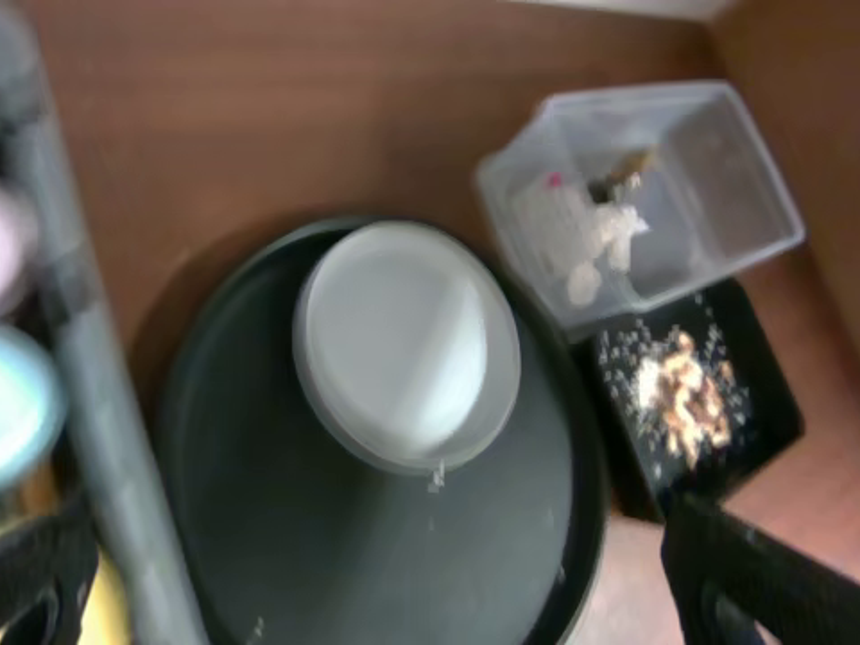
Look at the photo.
Do you know how wide the bowl at (407, 350) is?
Options: 1.2 inches | 4.1 inches | 7.5 inches | 2.3 inches
7.5 inches
Distance of the bowl at (407, 350) from the lens?
Options: 17.8 inches | 3.0 inches | 9.9 inches | 5.5 inches
17.8 inches
